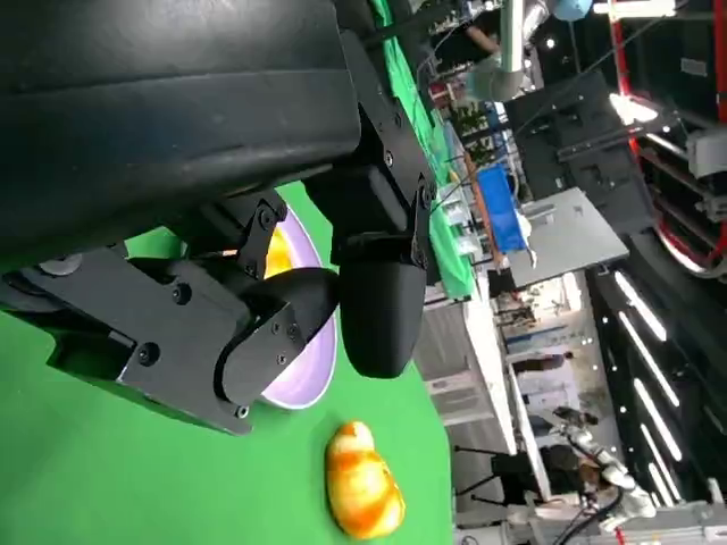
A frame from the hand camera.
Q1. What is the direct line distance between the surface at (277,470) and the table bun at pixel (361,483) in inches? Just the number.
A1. 3.1

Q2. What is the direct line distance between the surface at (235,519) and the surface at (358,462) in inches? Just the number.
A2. 4.9

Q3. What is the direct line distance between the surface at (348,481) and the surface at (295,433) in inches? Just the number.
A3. 2.3

